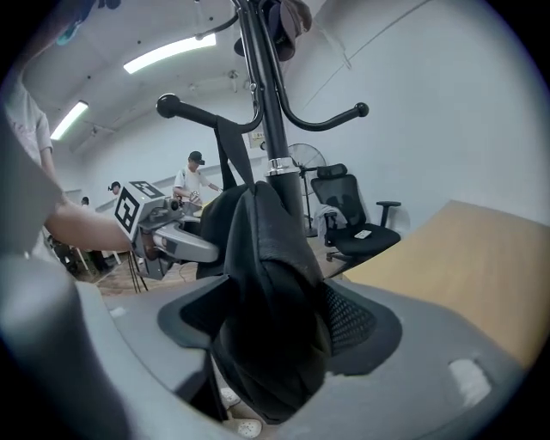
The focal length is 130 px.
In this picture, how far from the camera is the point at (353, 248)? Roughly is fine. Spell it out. seventy-seven centimetres
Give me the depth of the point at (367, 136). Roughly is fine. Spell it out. ninety-two centimetres
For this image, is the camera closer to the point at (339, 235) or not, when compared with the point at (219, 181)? yes
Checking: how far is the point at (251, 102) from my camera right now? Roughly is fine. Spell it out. two hundred five centimetres
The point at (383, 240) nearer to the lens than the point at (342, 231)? yes
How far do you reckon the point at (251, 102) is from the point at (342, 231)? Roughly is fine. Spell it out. two hundred seventy-seven centimetres
